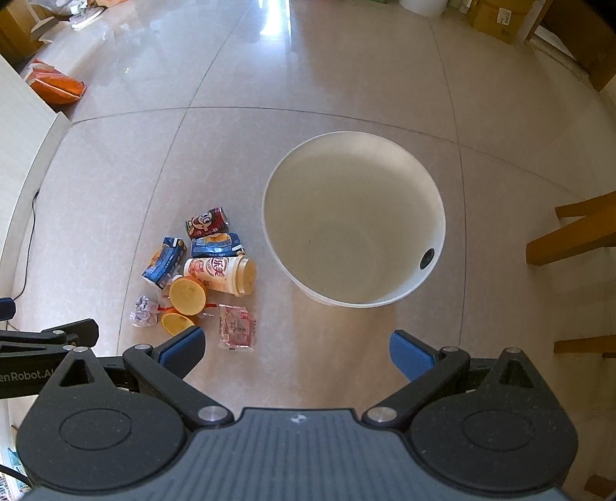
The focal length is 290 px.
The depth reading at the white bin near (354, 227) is 54.3cm.
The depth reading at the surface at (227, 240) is 54.5cm.
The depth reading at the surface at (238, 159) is 61.1cm.
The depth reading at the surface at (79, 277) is 55.2cm.
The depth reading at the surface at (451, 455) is 4.1cm.
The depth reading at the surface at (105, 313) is 53.6cm.
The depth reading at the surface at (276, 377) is 51.5cm.
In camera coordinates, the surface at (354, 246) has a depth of 54.0cm.
